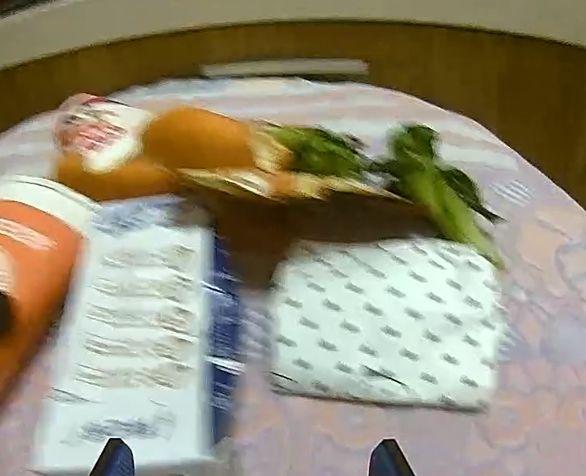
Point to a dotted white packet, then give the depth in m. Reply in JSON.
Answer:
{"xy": [384, 326], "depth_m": 0.175}

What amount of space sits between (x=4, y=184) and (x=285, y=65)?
0.27 meters

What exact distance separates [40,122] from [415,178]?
0.34 metres

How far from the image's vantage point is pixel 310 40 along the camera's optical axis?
401 mm

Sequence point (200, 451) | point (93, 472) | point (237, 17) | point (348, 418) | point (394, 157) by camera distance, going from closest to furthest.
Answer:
point (93, 472) → point (200, 451) → point (348, 418) → point (394, 157) → point (237, 17)

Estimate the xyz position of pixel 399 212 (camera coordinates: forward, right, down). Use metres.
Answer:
(0.219, 0.048, -0.012)

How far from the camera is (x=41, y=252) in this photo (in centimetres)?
19.3

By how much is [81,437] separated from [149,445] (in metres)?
0.02

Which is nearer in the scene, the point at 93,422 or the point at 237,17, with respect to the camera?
the point at 93,422

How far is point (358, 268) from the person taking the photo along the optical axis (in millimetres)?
190

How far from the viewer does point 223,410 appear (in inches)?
5.77

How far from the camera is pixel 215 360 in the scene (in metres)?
0.16

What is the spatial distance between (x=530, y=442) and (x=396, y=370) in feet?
0.19

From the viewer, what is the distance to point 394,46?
1.291 feet

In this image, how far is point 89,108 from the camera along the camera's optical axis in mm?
289

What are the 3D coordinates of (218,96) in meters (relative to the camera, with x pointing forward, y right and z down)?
(0.390, -0.059, -0.119)

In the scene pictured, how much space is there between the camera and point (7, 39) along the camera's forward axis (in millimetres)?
402
